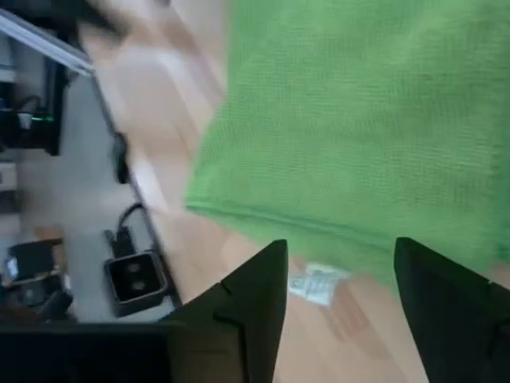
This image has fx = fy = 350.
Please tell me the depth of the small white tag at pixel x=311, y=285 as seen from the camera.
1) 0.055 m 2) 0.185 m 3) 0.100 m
2
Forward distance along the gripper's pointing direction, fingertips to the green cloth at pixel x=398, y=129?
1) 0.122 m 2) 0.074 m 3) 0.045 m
3
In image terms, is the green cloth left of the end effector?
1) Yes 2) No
2
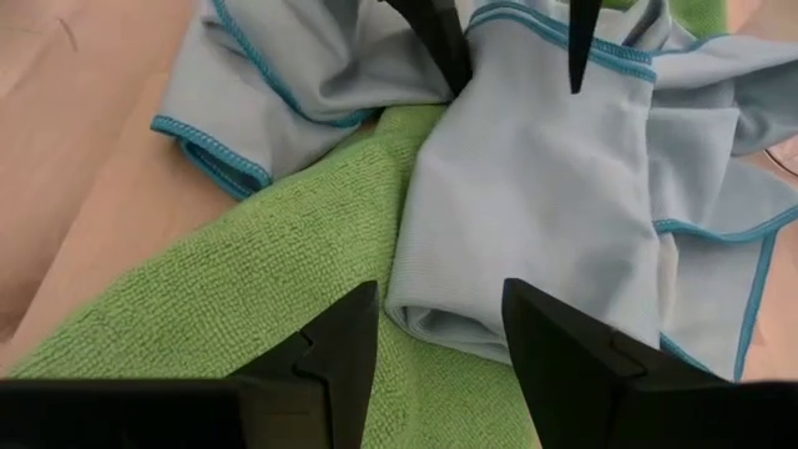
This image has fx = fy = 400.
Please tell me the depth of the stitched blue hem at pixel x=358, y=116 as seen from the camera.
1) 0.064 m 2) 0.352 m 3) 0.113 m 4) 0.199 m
4
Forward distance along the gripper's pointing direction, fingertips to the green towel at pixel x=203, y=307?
0.017 m.
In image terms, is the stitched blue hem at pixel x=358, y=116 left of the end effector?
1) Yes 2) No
1
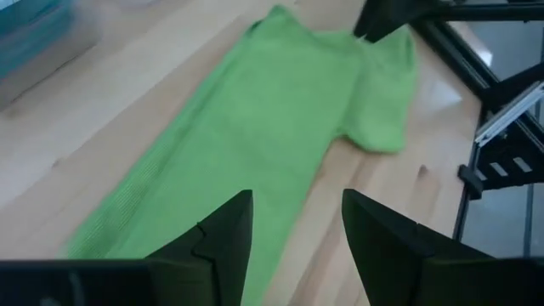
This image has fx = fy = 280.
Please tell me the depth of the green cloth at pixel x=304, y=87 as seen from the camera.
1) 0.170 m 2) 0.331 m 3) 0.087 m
2
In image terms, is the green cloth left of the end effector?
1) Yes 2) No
2
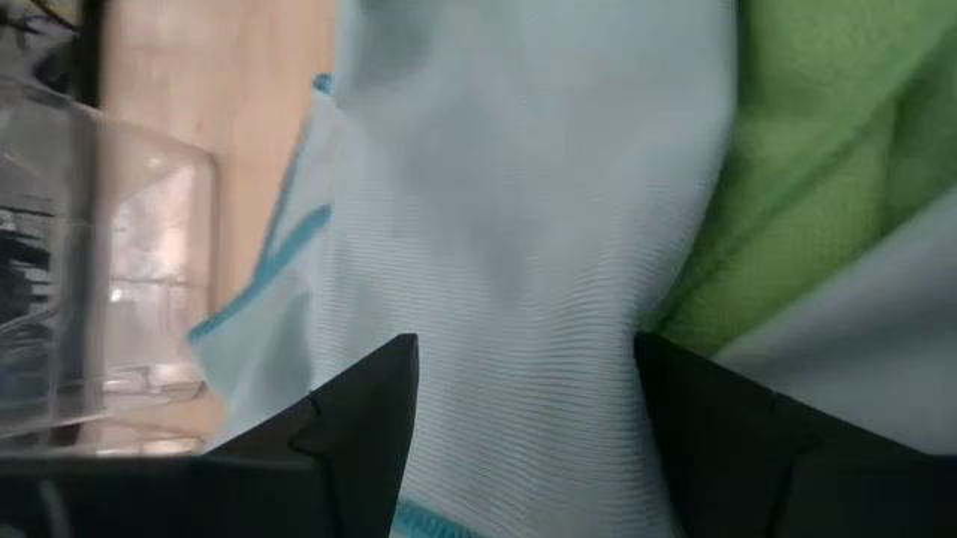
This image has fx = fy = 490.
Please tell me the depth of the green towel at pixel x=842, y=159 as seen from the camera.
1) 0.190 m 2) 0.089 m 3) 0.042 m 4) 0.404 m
2
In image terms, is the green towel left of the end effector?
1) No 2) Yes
1
